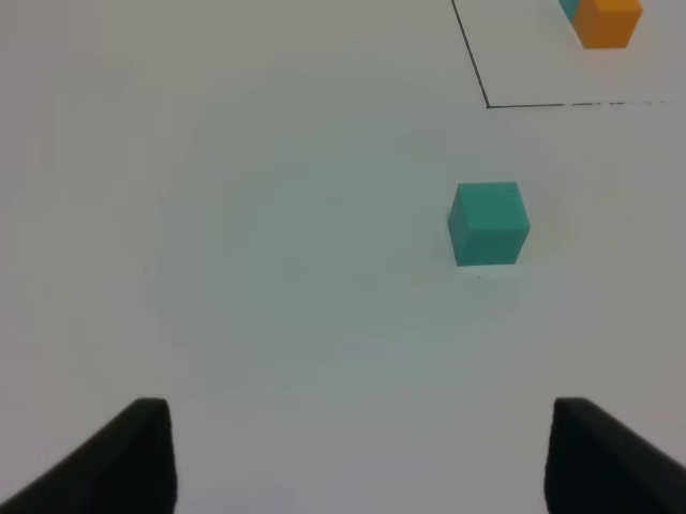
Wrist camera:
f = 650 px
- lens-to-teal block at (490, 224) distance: 40.9 cm
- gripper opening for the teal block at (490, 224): 5.6 cm
